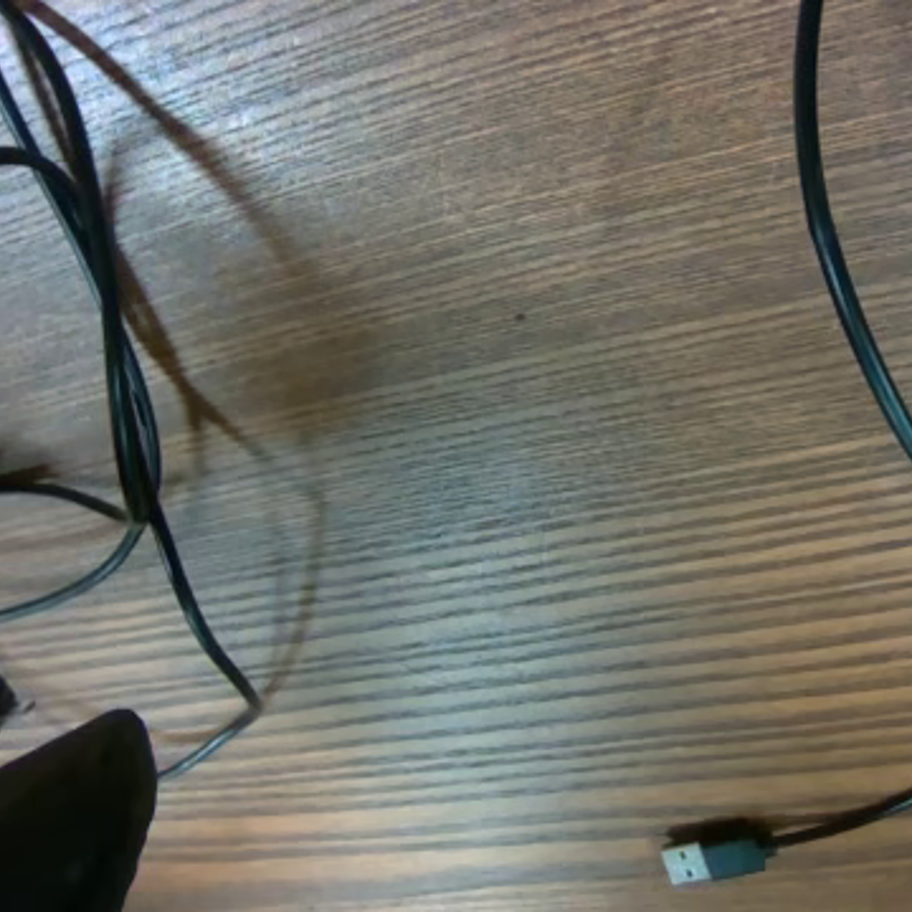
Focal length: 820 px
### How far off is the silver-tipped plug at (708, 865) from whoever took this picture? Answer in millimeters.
250

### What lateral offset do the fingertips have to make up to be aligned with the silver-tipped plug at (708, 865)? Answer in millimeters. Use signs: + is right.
46

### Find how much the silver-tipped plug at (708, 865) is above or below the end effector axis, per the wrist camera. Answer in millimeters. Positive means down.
147

